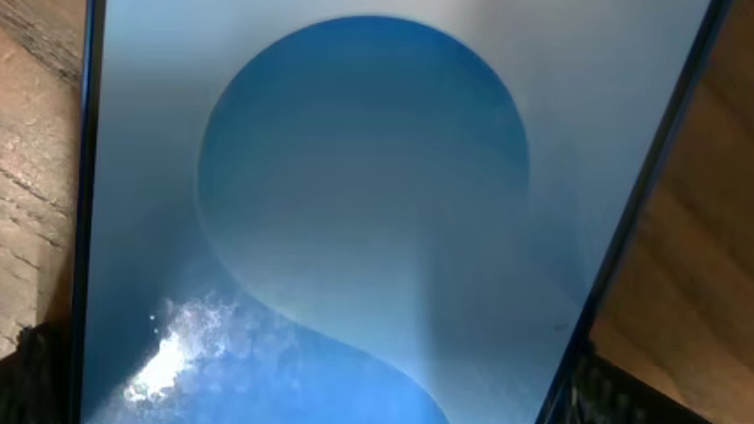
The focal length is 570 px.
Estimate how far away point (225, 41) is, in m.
0.077
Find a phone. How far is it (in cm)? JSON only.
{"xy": [400, 37], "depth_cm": 7.7}
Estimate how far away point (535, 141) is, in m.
0.082
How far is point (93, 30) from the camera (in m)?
0.078
